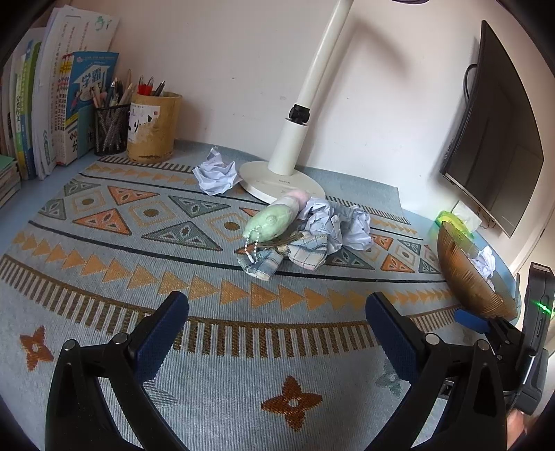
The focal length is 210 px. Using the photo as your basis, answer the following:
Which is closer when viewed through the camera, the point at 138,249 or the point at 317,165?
the point at 138,249

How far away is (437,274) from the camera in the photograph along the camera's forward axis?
0.31 meters

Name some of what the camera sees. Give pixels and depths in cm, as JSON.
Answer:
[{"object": "table", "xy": [104, 312], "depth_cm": 11.4}]

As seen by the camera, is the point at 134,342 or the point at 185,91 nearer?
the point at 134,342

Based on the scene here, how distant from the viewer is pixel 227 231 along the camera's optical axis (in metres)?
0.23

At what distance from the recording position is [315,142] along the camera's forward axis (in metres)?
0.42

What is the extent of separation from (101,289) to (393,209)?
0.58 m

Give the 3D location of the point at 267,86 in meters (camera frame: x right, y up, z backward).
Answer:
(-0.015, 0.276, -0.339)

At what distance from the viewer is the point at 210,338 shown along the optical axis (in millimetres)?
135

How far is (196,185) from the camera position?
293mm

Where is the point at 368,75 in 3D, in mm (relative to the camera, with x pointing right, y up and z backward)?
(198, 330, -329)

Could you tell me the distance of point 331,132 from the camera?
0.41m

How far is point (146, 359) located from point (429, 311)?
0.32m

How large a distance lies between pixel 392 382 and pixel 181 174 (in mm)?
383

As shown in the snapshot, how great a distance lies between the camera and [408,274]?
28.1 cm

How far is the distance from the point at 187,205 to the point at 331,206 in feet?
0.58

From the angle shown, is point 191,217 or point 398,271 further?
point 398,271

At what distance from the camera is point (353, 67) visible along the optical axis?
1.045 ft
